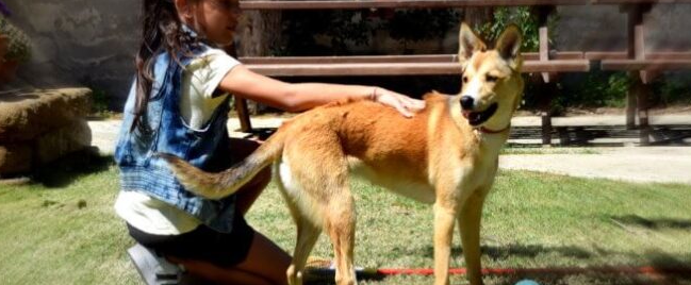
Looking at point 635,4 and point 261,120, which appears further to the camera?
point 261,120

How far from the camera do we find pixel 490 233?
4.44 meters

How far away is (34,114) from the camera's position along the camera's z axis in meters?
5.59

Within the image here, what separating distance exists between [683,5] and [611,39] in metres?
5.57

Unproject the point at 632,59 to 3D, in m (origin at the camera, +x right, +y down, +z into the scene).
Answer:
(2.03, -0.59, 7.12)

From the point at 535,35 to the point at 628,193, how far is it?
3.37 meters

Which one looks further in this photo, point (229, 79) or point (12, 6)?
point (12, 6)

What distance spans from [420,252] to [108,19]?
6461 millimetres

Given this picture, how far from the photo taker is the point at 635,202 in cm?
501

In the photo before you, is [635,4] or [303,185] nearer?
[303,185]

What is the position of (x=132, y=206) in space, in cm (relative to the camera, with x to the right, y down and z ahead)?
(-71, 21, 332)

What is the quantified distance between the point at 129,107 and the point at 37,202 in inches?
81.7

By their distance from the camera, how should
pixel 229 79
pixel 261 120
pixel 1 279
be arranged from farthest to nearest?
pixel 261 120 → pixel 1 279 → pixel 229 79

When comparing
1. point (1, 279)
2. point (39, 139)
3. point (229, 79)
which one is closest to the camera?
point (229, 79)

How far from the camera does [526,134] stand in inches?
307

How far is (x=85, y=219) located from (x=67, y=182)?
3.32 ft

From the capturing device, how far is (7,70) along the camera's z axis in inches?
278

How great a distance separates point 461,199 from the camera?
3218 millimetres

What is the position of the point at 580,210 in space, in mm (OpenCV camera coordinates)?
(1136, 327, 4860)

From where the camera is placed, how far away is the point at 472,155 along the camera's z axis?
3181mm

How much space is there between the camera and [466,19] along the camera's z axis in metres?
8.64

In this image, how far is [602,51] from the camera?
26.2 feet

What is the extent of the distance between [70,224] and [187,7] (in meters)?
1.83
